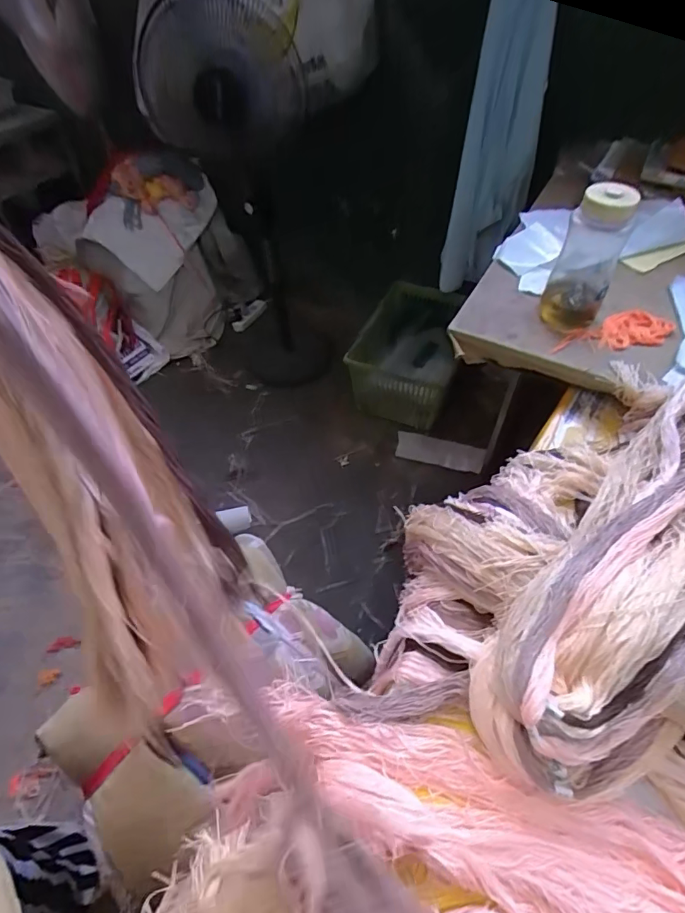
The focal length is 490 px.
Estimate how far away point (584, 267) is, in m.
0.661
